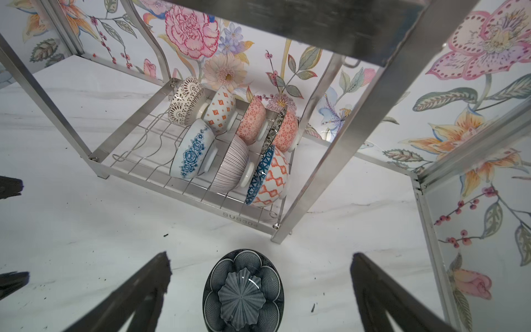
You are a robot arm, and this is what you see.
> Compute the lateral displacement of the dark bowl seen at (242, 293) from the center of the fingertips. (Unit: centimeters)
2.3 centimeters left
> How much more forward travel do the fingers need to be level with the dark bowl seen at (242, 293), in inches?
approx. 4.4 inches
